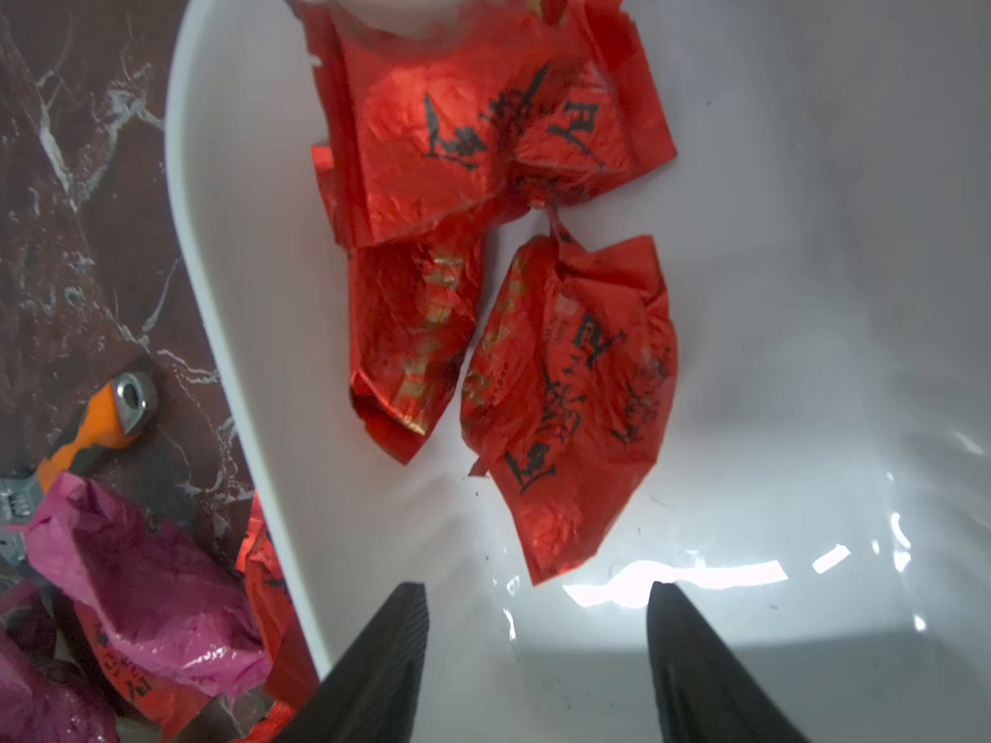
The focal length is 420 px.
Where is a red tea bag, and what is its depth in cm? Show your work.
Pixel: (571, 378)
Endpoints: (524, 552), (607, 248)
Size in the image = sqrt((607 - 524)**2 + (552 - 248)**2) = 315 px
Physical size ~ 7.7 cm
Depth = focal length * physical size / size in the image = 420 * 7.7 / 315 = 10.3 cm
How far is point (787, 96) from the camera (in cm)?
11.3
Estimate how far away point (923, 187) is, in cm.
10.7
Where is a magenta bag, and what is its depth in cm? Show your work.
Pixel: (174, 612)
Endpoints: (49, 491), (250, 689)
Size in the image = sqrt((250 - 49)**2 + (689 - 491)**2) = 282 px
Physical size ~ 12.0 cm
Depth = focal length * physical size / size in the image = 420 * 12.0 / 282 = 17.9 cm
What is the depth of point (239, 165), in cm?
10.9
